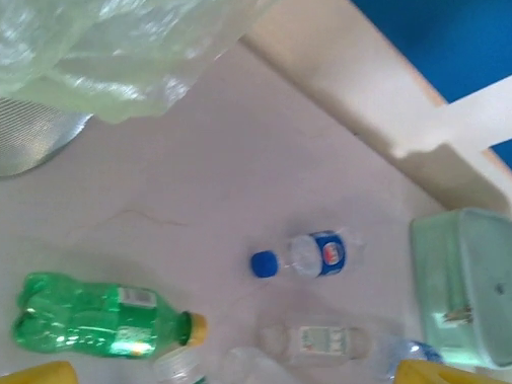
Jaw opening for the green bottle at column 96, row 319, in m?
0.057 metres
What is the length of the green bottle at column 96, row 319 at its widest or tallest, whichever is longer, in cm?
15.5 centimetres
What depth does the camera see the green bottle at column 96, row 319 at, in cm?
30.1 centimetres
